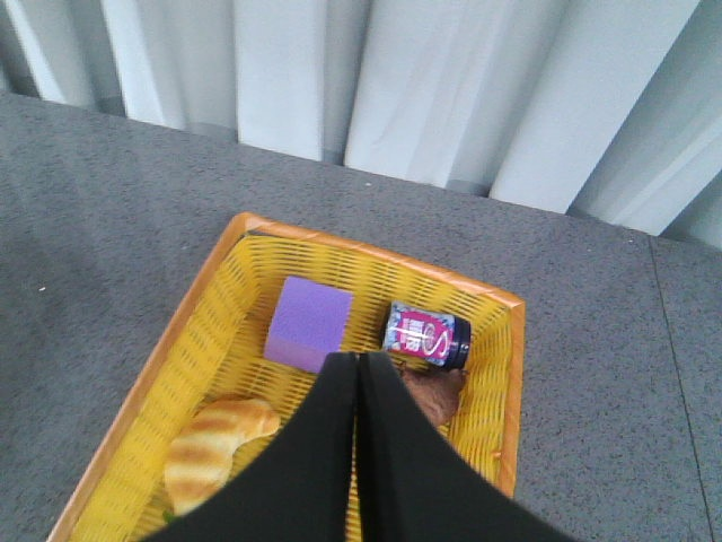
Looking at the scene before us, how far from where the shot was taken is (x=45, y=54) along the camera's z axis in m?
0.608

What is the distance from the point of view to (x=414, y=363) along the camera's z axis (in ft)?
1.730

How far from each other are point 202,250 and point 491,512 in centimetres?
53.8

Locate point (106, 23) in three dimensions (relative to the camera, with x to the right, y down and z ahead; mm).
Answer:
(-255, -239, 571)

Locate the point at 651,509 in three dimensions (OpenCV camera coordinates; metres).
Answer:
(0.258, 0.221, 0.491)

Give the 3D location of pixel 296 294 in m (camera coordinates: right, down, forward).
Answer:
(-0.053, 0.031, 0.477)

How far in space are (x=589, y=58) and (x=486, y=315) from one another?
25.4cm

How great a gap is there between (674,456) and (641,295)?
180 millimetres

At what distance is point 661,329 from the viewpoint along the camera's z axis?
0.607 metres

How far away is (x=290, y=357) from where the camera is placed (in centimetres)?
47.8

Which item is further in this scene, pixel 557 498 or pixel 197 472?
pixel 557 498

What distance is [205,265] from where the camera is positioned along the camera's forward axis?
47.7 cm

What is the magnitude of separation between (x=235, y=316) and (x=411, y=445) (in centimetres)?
45.2

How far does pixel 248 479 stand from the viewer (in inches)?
2.69

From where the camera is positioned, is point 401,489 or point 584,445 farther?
point 584,445

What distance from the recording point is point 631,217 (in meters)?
0.670

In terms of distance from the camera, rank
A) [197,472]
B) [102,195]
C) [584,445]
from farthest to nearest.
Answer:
1. [102,195]
2. [584,445]
3. [197,472]

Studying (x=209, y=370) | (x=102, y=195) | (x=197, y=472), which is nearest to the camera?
(x=197, y=472)

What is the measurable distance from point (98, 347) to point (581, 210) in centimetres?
56.3

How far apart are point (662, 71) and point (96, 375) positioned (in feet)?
1.952

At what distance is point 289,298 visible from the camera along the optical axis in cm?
47.4

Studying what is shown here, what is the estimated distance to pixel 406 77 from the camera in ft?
1.826

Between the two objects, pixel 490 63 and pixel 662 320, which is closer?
pixel 490 63
